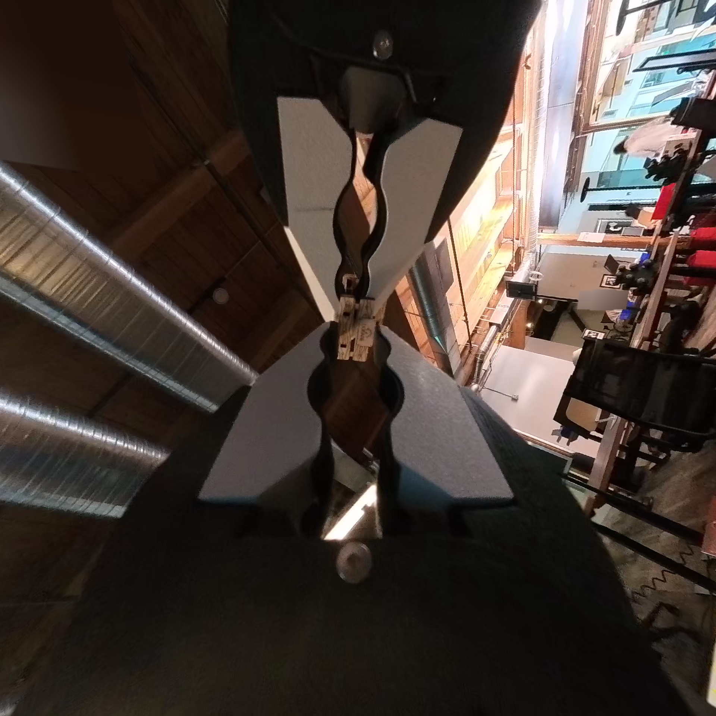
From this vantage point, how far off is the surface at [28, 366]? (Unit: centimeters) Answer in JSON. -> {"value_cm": 179}
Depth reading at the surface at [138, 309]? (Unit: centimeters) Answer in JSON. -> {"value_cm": 162}
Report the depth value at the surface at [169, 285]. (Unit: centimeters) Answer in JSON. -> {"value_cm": 223}
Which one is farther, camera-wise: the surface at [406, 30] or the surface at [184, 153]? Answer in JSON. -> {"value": "surface at [184, 153]"}
